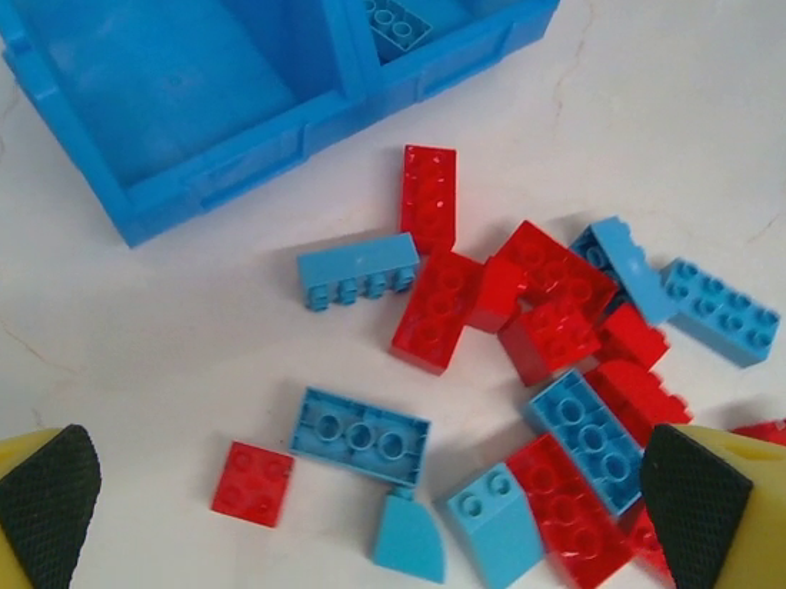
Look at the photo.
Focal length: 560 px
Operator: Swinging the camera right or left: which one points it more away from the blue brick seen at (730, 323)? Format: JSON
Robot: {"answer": "left"}
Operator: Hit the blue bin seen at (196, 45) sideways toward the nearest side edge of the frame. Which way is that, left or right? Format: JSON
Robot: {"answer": "left"}
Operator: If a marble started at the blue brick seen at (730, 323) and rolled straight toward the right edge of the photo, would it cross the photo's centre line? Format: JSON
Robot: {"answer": "no"}
